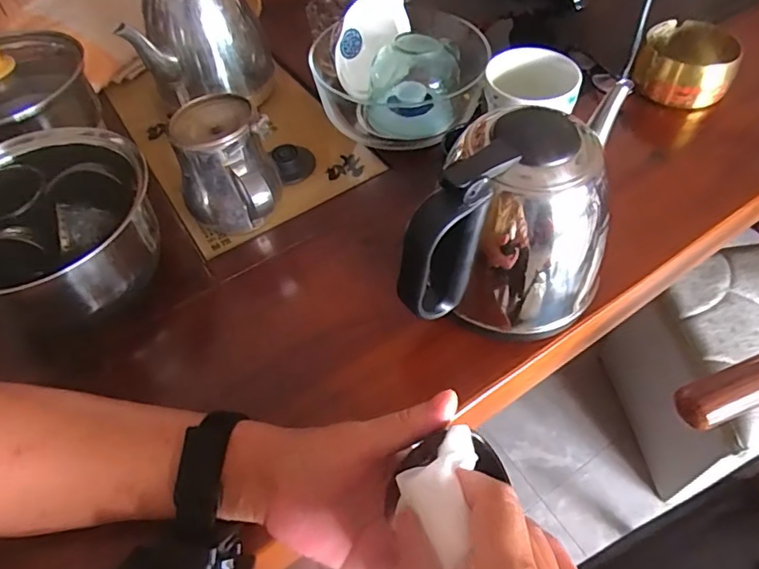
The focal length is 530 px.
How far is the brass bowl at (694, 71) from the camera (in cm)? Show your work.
Edge pixels: (633, 65), (740, 65)
Actual span: about 11.5 cm
Span in the image = 740 - 633 = 107 px
Distance from the camera = focal length * actual span / span in the image = 530 * 11.5 / 107 = 57.0 cm
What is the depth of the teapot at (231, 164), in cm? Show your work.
Edge pixels: (208, 95), (241, 234)
Actual span: about 12.2 cm
Span in the image = sqrt((241 - 208)^2 + (234 - 95)^2) = 143 px
Distance from the camera = focal length * actual span / span in the image = 530 * 12.2 / 143 = 45.2 cm
